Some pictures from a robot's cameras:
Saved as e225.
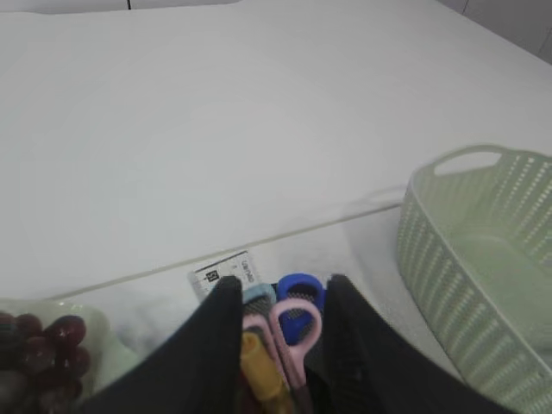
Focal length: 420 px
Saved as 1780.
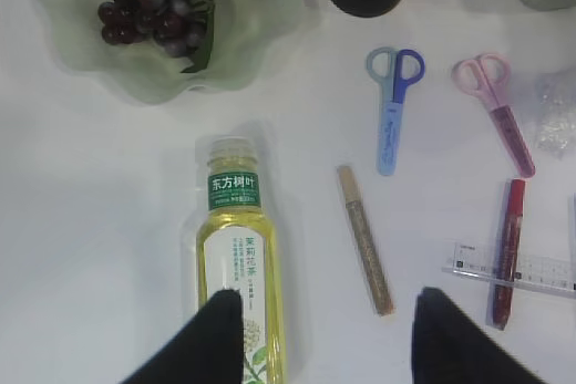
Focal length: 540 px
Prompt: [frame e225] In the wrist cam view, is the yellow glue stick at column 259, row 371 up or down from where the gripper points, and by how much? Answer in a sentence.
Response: Shift 7.0 centimeters down to line up.

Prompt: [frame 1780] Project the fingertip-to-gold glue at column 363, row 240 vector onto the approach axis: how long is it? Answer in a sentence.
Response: It's 30.6 centimeters.

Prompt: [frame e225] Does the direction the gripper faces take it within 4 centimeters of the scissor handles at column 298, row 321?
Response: No.

